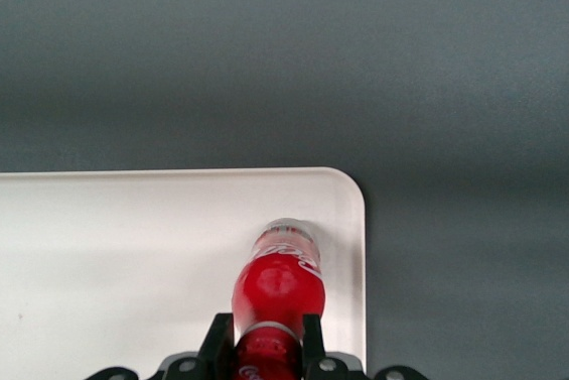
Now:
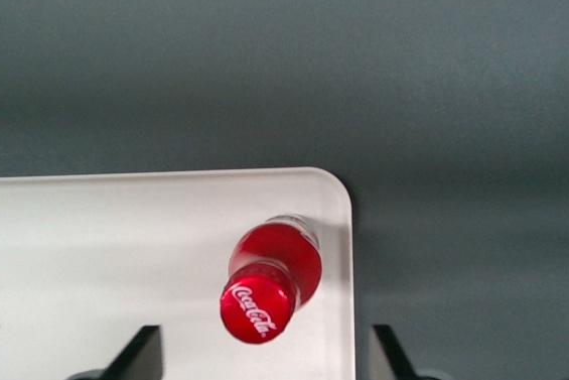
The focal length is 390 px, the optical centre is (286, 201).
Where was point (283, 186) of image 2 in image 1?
[298, 186]
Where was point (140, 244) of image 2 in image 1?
[158, 240]
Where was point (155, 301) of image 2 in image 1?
[172, 296]
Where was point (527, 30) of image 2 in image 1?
[535, 39]
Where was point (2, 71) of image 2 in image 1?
[28, 70]
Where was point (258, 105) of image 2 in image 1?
[275, 107]
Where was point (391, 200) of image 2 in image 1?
[402, 200]
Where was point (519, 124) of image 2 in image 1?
[527, 129]
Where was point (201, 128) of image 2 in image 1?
[220, 128]
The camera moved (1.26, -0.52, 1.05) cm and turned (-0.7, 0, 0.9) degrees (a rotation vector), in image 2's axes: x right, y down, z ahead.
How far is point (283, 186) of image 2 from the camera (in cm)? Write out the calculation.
Match in image 1: (298, 186)
Lens distortion: small
With the camera's turn undone = (298, 186) rotated by (0.7, 0, -0.9) degrees = (298, 181)
Shift in x = 298 - 283 = 15 px
Pixels from centre = 298 - 286 = 12 px
Depth = (focal length × move right - pixels from centre × move ahead) / shift = (390 × 1.26 - 12 × 1.05) / 15 = (491.4 - 12.6) / 15 = 478.8 / 15 = 31.9 cm
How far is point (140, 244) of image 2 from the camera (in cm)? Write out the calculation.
Match in image 1: (158, 240)
Lens distortion: small
With the camera's turn undone = (158, 240) rotated by (0.7, 0, -0.9) degrees = (159, 237)
Shift in x = 159 - 140 = 19 px
Pixels from centre = 159 - 286 = -127 px
Depth = (focal length × move right - pixels from centre × move ahead) / shift = (390 × 1.26 - (-127) × 1.05) / 19 = (491.4 - (-133.35)) / 19 = 624.75 / 19 = 32.9 cm
